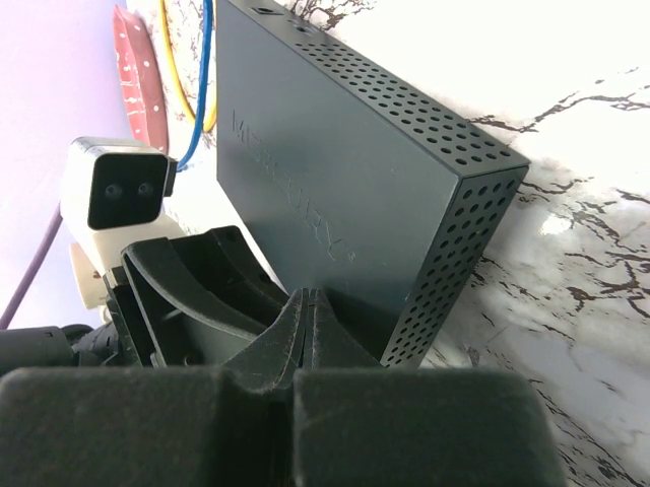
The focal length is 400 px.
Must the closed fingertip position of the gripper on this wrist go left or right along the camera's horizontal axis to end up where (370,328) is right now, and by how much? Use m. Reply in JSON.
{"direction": "right", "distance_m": 0.019}

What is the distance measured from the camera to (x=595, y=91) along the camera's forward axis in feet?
0.260

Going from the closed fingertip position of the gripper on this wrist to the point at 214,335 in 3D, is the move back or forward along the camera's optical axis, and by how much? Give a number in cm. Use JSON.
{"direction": "forward", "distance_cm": 2.3}

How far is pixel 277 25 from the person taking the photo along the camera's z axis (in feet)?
0.480

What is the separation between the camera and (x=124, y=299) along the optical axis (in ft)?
0.627

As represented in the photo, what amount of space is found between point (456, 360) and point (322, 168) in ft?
0.253

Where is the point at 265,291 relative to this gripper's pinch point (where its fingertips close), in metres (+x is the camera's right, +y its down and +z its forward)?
(-0.025, 0.004, 0.052)

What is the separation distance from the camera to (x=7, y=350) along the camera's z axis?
0.202 metres

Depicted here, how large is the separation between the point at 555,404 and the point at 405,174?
0.072 meters

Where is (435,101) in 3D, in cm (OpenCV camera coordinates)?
(3.0, -4.0, 11.0)

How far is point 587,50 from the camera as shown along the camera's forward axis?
7.9cm

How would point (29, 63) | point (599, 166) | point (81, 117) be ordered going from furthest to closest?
point (81, 117), point (29, 63), point (599, 166)

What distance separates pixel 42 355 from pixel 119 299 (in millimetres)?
66

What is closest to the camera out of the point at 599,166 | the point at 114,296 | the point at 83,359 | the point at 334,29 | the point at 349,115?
the point at 599,166

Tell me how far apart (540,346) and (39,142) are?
0.679 metres

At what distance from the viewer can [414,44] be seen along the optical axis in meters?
0.117

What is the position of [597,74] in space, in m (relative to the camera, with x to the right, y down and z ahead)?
(0.054, -0.034, 0.078)

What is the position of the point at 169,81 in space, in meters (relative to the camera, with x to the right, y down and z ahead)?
(-0.167, -0.172, 0.416)

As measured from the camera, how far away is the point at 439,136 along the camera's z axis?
3.64 inches

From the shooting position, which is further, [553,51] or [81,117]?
[81,117]

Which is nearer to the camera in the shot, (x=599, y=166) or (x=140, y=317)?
(x=599, y=166)

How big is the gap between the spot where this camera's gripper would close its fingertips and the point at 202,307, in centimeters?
5.0

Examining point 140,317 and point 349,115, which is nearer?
point 349,115

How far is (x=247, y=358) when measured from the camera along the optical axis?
0.275 ft

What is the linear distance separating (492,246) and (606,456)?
57mm

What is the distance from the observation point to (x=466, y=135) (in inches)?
3.77

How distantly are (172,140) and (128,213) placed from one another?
11.40 inches
